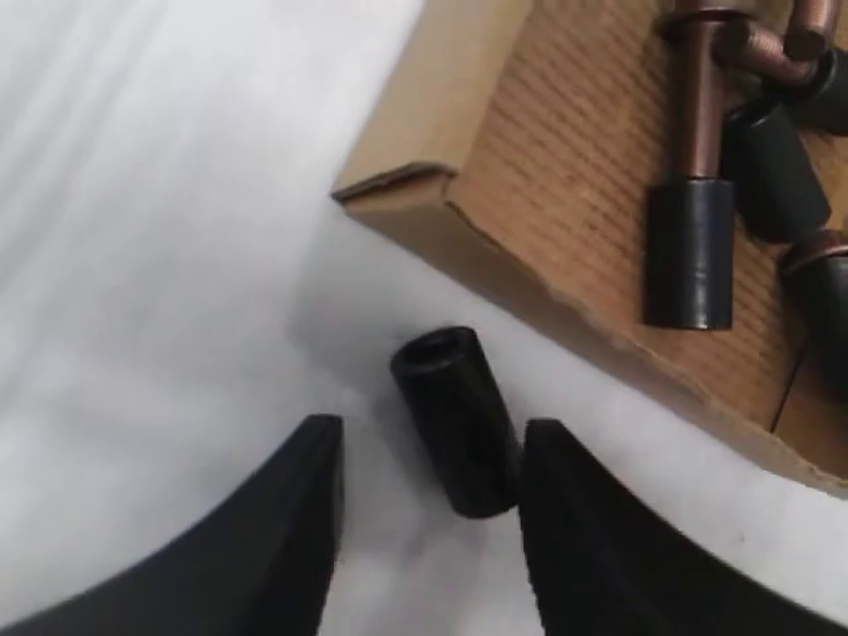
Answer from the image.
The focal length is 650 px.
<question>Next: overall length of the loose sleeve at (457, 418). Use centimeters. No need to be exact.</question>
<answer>4</answer>
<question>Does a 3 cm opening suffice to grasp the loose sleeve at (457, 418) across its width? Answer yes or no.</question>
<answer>Yes</answer>
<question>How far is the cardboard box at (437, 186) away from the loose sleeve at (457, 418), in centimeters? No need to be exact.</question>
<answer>5</answer>
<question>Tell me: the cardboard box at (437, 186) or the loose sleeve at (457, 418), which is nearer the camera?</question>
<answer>cardboard box</answer>
